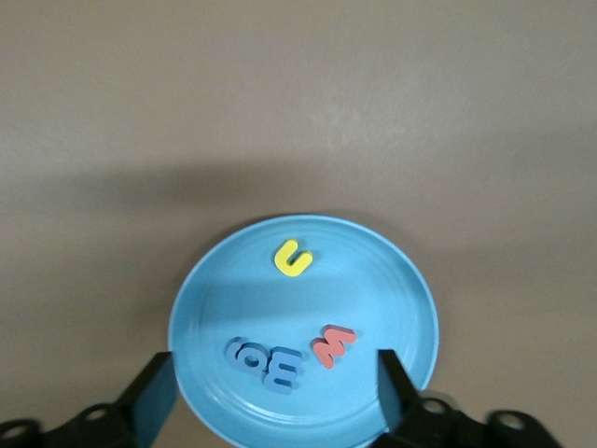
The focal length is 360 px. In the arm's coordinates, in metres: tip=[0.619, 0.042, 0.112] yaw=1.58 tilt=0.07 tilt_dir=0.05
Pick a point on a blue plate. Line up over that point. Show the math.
Blue plate: at (382, 280)
Where the gripper would land: (284, 279)
Gap right in the picture ≈ 0.073 m
Gap up in the picture ≈ -0.002 m
Picture right, in the arm's axes = (cos(yaw), sin(yaw)) = (cos(1.58), sin(1.58)) = (-0.009, 1.000)
Picture up, in the arm's axes = (-sin(yaw), cos(yaw)) = (-1.000, -0.009)
Move = gap right * picture right + gap up * picture up = 0.073 * (-0.009, 1.000) + (-0.002) * (-1.000, -0.009) = (0.001, 0.073) m
New position = tip + move = (0.619, 0.042) + (0.001, 0.073) = (0.620, 0.115) m
Length of the move = sqrt(0.001^2 + 0.073^2) = 0.073 m
Lined up before moving (within 0.02 m)? 0.073 >= 0.02, so no
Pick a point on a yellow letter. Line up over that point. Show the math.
Yellow letter: at (283, 260)
Where the gripper would land: (284, 279)
Gap right in the picture ≈ -0.001 m
Gap up in the picture ≈ 0.015 m
Picture right, in the arm's axes = (cos(yaw), sin(yaw)) = (cos(1.58), sin(1.58)) = (-0.009, 1.000)
Picture up, in the arm's axes = (-sin(yaw), cos(yaw)) = (-1.000, -0.009)
Move = gap right * picture right + gap up * picture up = -0.001 * (-0.009, 1.000) + 0.015 * (-1.000, -0.009) = (-0.015, -0.001) m
New position = tip + move = (0.619, 0.042) + (-0.015, -0.001) = (0.604, 0.041) m
Length of the move = sqrt((-0.015)^2 + (-0.001)^2) = 0.015 m
Lined up before moving (within 0.02 m)? 0.015 < 0.02, so yes
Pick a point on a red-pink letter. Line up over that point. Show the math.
Red-pink letter: at (333, 344)
Where the gripper would land: (284, 279)
Gap right in the picture ≈ 0.037 m
Gap up in the picture ≈ -0.053 m
Picture right, in the arm's axes = (cos(yaw), sin(yaw)) = (cos(1.58), sin(1.58)) = (-0.009, 1.000)
Picture up, in the arm's axes = (-sin(yaw), cos(yaw)) = (-1.000, -0.009)
Move = gap right * picture right + gap up * picture up = 0.037 * (-0.009, 1.000) + (-0.053) * (-1.000, -0.009) = (0.053, 0.037) m
New position = tip + move = (0.619, 0.042) + (0.053, 0.037) = (0.672, 0.079) m
Length of the move = sqrt(0.053^2 + 0.037^2) = 0.065 m
Lined up before moving (within 0.02 m)? 0.065 >= 0.02, so no
